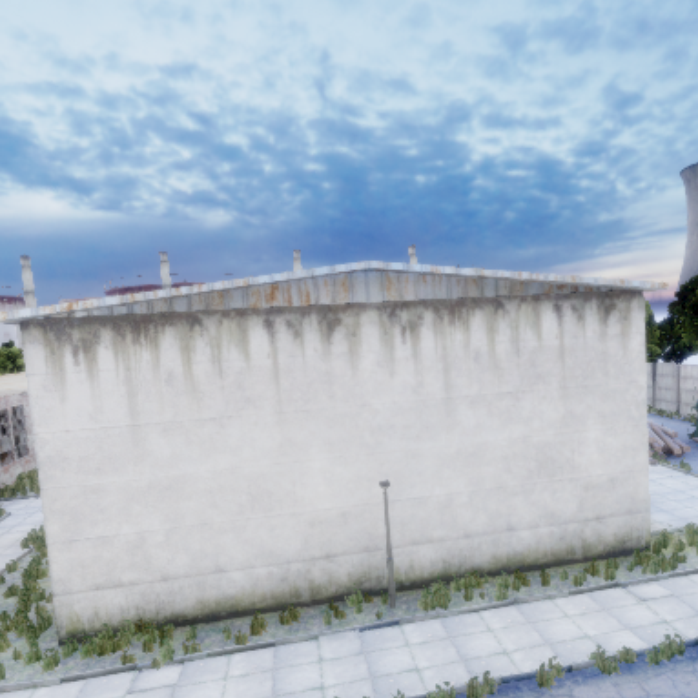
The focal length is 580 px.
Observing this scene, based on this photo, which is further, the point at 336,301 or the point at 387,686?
the point at 336,301

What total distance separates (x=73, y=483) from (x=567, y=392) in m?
13.1

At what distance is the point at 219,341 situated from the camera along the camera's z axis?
15.2m

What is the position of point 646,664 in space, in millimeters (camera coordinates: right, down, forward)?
(6154, 6560, 11030)

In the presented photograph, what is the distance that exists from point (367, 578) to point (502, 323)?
796 cm

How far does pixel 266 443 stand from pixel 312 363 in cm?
238

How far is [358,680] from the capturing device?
11.8 metres

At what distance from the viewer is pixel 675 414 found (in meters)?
38.2

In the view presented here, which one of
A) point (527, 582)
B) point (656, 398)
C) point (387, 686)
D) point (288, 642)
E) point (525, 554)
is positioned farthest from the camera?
point (656, 398)

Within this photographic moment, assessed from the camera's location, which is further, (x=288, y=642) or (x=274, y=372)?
(x=274, y=372)

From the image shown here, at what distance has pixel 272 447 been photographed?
15397 millimetres

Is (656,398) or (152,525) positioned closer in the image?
(152,525)

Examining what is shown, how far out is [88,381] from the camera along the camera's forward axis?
49.1 ft

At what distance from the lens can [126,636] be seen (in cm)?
1491

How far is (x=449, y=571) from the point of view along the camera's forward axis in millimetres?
15891

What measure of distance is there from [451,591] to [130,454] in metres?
9.08

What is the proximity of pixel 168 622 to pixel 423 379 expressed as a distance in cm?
904

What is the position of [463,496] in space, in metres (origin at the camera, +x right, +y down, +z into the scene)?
(3.27, 4.20, 15.91)

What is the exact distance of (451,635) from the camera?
13158 millimetres

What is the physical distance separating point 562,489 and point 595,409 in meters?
2.54

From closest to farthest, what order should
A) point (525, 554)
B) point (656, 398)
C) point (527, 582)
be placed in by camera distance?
1. point (527, 582)
2. point (525, 554)
3. point (656, 398)

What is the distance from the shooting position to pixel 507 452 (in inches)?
631

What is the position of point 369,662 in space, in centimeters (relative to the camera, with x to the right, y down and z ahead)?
(47, 692, 1246)
